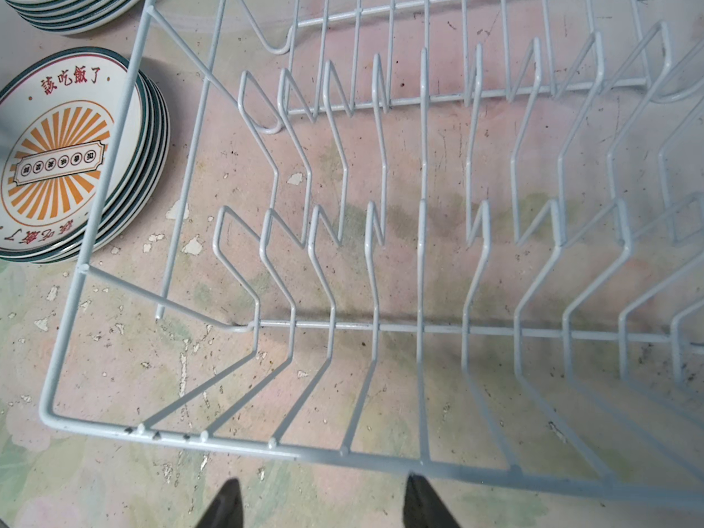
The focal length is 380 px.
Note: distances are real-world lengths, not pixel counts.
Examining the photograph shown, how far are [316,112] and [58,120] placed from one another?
232 mm

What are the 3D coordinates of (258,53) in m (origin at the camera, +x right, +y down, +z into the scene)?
(-0.084, -0.175, 0.337)

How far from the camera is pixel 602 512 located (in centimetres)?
20.3

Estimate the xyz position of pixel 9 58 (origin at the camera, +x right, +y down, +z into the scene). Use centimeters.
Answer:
(-38.3, -21.5, 39.7)

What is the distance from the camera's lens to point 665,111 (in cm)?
26.3

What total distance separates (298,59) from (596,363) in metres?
0.303

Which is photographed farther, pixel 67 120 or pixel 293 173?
pixel 67 120

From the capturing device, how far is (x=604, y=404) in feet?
0.710

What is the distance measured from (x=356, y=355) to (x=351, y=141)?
152 millimetres

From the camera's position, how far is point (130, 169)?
0.269m

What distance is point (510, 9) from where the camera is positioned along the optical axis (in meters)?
0.306

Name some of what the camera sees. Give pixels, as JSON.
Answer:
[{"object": "dish rack", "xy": [97, 209]}]

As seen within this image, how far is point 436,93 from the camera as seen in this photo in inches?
11.63

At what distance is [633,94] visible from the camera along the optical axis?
0.270 metres

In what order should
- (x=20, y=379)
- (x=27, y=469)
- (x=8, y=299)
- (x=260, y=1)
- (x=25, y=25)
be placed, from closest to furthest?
(x=27, y=469), (x=20, y=379), (x=8, y=299), (x=260, y=1), (x=25, y=25)

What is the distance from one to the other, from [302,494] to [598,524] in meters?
0.159

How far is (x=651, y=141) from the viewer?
25.8cm

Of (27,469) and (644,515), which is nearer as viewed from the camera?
(644,515)
